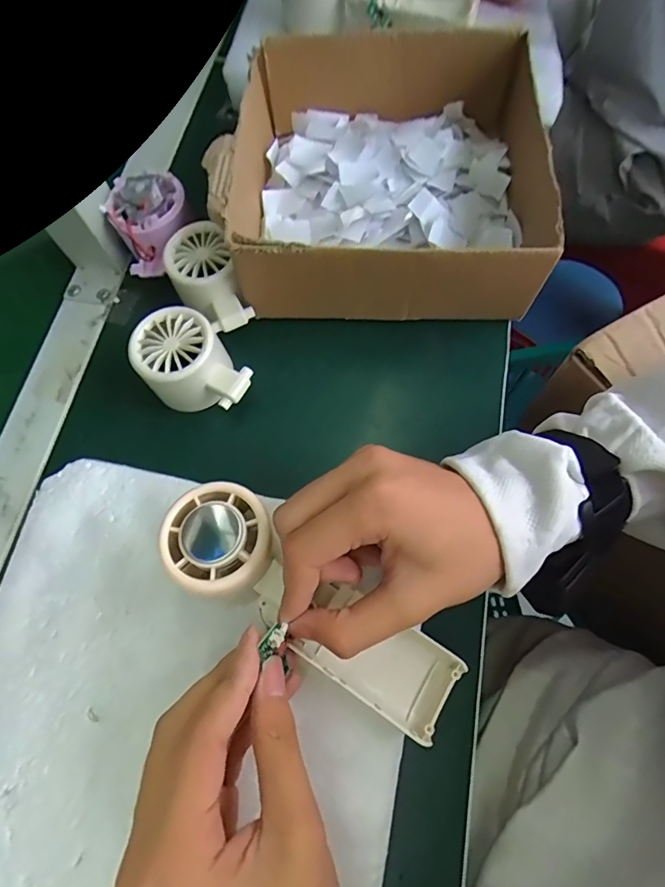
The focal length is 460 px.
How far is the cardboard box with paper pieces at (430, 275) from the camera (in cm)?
33.5
